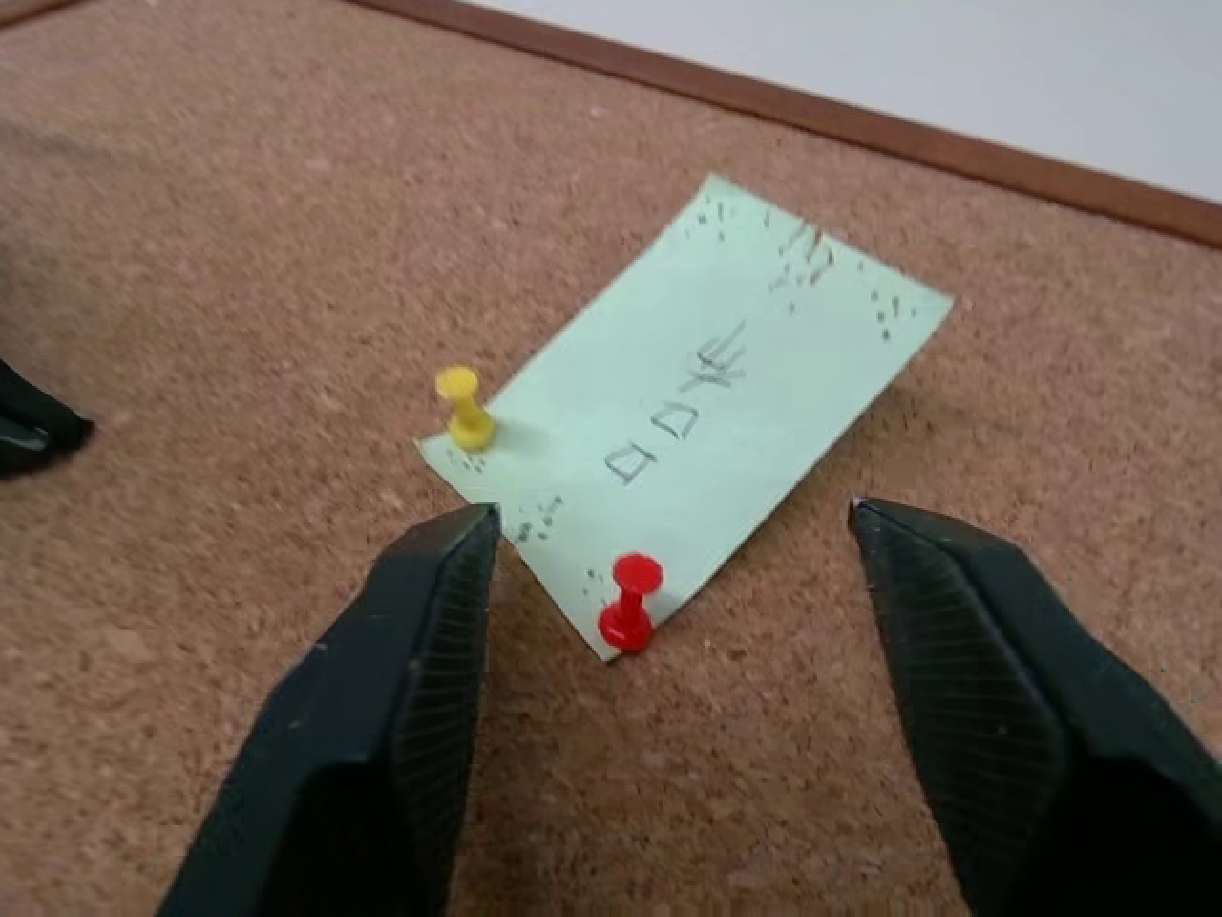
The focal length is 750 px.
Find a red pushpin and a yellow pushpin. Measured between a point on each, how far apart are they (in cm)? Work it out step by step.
Red pushpin: pixel (629, 600), depth ≈ 9.9 cm
Yellow pushpin: pixel (464, 407), depth ≈ 11.9 cm
Difference across the image ≈ 3.7 cm
Depth difference = 11.9 − 9.9 = 2.0 cm
Total distance = √(difference across the image² + depth difference²) = √(3.7² + 2.0²) = 4.2 cm
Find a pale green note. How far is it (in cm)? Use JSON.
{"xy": [697, 415], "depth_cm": 12.5}
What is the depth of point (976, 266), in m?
0.16
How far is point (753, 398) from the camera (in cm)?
12.3
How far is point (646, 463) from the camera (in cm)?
12.3
